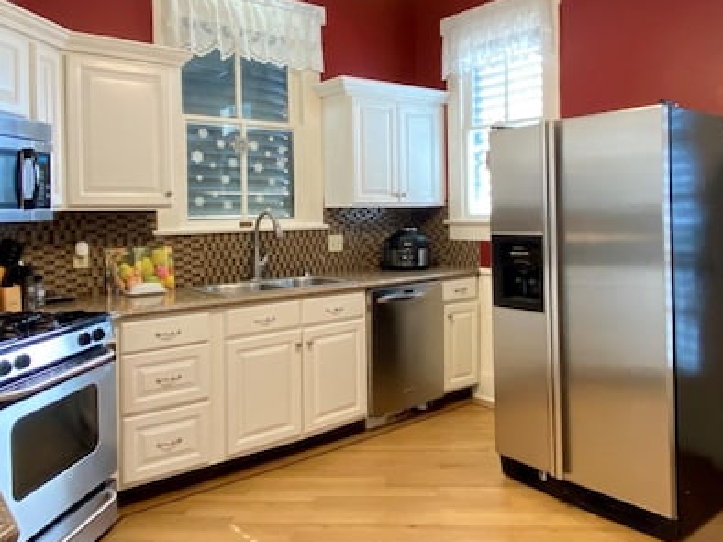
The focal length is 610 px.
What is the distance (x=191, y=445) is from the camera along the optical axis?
2.95m

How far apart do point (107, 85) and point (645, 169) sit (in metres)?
2.42

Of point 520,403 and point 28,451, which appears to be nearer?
point 28,451

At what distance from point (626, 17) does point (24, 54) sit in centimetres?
291

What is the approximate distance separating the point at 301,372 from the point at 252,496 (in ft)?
2.09

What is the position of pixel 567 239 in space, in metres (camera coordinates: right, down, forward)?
(0.88, -0.13, 2.53)

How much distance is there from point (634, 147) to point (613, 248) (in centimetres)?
41

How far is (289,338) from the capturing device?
321cm

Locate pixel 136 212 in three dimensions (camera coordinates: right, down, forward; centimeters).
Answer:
(-116, -32, 329)

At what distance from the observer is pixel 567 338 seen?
2593 mm

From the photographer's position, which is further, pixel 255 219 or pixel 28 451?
pixel 255 219

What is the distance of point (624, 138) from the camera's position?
227cm

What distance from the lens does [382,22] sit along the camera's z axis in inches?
168

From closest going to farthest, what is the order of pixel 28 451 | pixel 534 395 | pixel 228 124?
pixel 28 451
pixel 534 395
pixel 228 124

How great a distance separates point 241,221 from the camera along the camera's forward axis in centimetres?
376

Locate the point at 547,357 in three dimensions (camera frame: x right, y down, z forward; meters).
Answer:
(0.82, 0.37, 2.67)

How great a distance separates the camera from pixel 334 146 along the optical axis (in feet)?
12.9

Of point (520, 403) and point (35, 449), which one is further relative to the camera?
point (520, 403)

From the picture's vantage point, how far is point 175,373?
2869mm

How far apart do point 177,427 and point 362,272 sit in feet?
5.28

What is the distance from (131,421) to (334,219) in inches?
72.3

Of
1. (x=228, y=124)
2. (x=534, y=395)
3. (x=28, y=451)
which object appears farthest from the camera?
(x=228, y=124)

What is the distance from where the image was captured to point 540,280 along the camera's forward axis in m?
2.70
